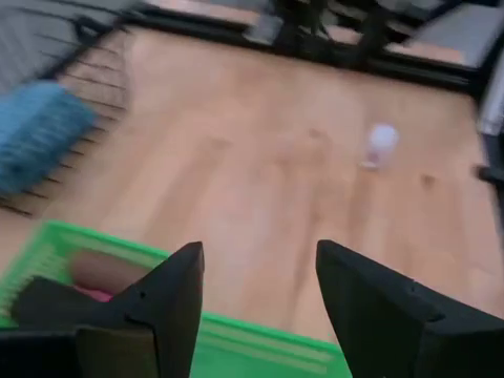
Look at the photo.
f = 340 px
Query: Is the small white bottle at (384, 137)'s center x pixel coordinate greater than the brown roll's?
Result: Yes.
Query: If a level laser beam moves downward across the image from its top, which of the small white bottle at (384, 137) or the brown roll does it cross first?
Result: The small white bottle.
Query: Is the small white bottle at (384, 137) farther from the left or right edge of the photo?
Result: Left.
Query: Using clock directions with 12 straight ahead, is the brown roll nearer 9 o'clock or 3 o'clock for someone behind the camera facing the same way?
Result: 9 o'clock.
